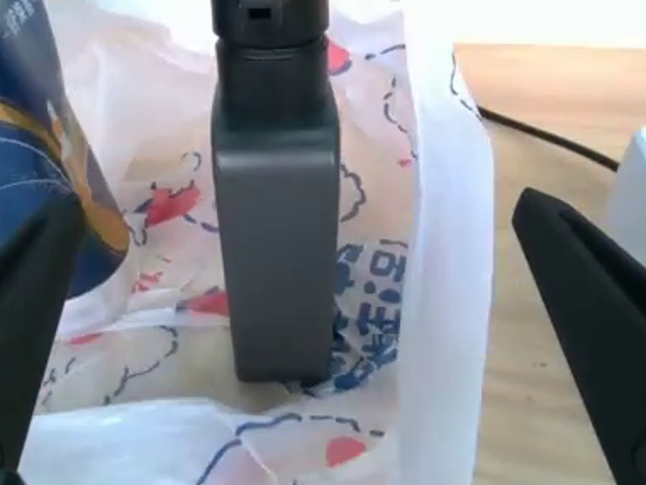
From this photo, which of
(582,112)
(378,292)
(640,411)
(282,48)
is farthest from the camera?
(582,112)

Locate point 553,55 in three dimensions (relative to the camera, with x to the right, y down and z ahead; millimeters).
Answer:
(185, -152, 464)

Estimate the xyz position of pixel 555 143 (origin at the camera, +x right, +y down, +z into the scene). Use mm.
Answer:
(146, -63, 364)

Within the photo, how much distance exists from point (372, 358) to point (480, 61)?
0.326 metres

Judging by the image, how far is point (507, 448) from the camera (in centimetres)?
19.1

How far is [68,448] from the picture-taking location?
0.179 m

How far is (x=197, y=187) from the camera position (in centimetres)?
27.7

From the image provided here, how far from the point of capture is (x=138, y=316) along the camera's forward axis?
9.01 inches

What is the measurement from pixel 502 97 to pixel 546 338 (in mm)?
235

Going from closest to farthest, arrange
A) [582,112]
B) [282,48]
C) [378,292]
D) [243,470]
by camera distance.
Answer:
[282,48] → [243,470] → [378,292] → [582,112]

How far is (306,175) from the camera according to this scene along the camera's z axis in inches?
5.93

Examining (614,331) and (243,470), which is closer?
(614,331)

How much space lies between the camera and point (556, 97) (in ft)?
1.356

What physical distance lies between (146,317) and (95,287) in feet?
0.085

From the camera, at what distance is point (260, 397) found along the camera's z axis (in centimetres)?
20.5

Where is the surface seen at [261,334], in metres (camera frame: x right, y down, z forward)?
(-0.022, 0.032, 0.192)

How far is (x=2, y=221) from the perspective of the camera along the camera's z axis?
0.165 m

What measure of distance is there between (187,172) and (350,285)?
0.105 meters

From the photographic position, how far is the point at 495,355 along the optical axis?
0.222 meters

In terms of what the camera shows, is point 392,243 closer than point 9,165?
No

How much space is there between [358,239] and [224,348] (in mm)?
79

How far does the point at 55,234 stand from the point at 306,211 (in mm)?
76

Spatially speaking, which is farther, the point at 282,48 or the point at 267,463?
the point at 267,463
